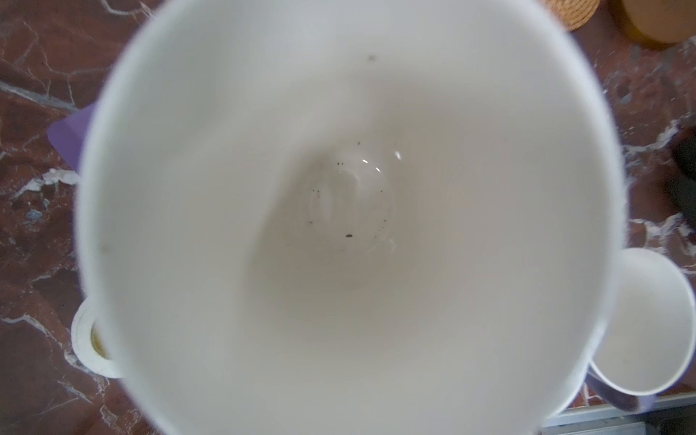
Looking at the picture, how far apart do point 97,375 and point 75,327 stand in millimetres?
45

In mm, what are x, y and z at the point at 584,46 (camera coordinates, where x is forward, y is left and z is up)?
(265, -258, 173)

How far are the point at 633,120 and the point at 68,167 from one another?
0.56m

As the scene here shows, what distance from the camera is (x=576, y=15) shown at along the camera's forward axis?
0.852 feet

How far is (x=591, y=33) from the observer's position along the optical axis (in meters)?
0.27

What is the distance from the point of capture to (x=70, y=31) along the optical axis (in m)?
0.22

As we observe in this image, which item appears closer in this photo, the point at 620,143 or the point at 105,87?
the point at 105,87

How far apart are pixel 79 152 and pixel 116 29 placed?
0.11 m

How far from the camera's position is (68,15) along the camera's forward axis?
0.22 metres

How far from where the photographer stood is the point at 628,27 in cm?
26.5

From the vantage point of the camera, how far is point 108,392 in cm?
20.8

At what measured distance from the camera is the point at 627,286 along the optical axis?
187 mm

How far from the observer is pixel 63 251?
209 mm

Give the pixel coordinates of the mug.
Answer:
(350, 226)

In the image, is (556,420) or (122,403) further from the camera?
(556,420)

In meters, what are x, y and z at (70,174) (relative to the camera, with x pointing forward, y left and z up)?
(0.211, 0.239, 0.034)

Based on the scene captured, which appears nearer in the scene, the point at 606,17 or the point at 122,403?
the point at 122,403

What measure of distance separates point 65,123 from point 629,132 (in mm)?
534
